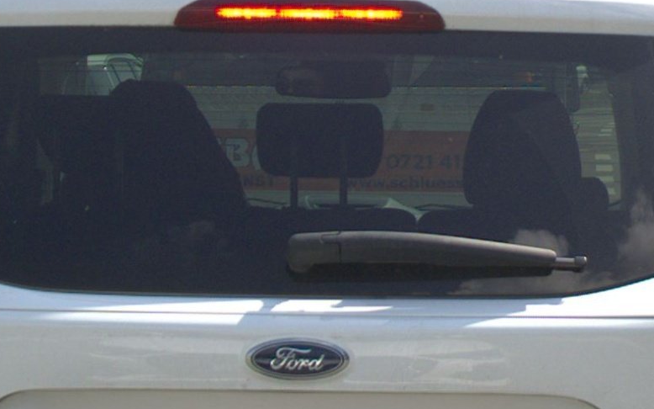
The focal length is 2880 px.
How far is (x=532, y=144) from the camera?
143 inches

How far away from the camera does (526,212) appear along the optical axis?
3633 mm

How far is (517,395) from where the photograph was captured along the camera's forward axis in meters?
3.54

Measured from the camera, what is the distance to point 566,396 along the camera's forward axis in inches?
140

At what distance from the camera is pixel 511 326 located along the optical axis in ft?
11.9

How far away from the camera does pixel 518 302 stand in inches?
139

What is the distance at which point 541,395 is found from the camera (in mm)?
3546

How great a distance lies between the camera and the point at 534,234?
142 inches

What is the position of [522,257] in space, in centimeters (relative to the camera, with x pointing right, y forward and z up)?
(24, 359, -7)

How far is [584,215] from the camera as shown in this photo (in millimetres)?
3772

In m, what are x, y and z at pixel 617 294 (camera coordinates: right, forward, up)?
(0.37, 3.62, -0.11)

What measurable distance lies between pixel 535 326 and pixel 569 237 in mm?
225

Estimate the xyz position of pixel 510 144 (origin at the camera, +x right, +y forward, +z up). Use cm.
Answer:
(23, 363, 8)
